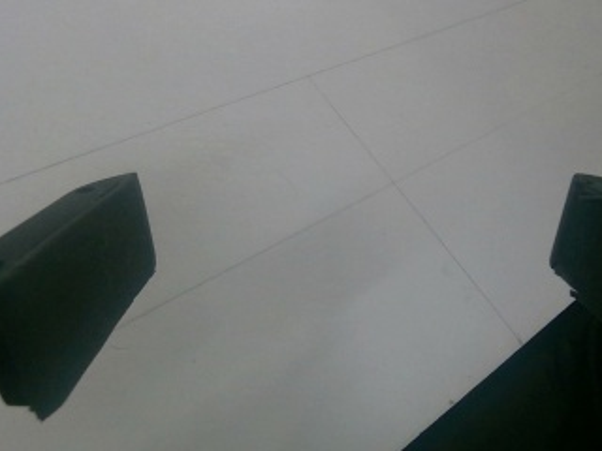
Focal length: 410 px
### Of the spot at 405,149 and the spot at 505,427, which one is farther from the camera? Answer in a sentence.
Comparing how far the spot at 505,427 and the spot at 405,149 are from the camera, the farther is the spot at 405,149.

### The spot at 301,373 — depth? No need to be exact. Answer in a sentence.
The range from the camera to the spot at 301,373 is 18 cm.

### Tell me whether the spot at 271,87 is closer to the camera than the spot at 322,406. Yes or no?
No.

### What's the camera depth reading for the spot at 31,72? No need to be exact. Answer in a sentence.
The spot at 31,72 is at a depth of 24 cm.

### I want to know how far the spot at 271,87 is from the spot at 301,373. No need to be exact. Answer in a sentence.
Going straight from the spot at 271,87 to the spot at 301,373 covers 17 cm.

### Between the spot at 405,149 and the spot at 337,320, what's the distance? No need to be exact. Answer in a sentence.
The distance separating the spot at 405,149 and the spot at 337,320 is roughly 12 cm.

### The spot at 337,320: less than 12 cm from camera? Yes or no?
No.

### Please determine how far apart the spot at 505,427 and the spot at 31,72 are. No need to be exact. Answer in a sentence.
distance from the spot at 505,427 to the spot at 31,72 is roughly 31 cm

